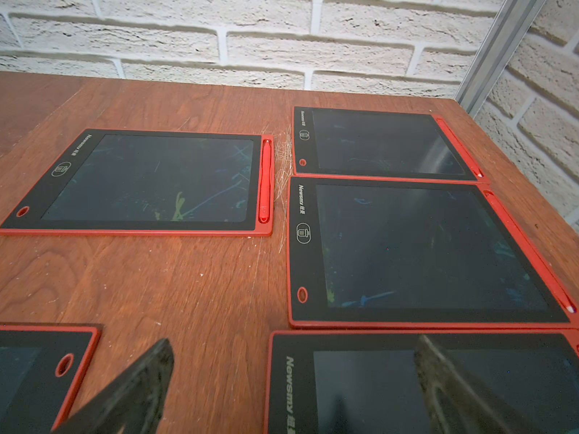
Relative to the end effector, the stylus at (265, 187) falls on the left.
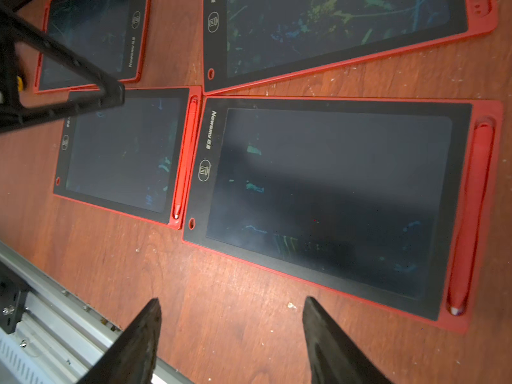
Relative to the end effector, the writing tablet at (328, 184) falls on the right.
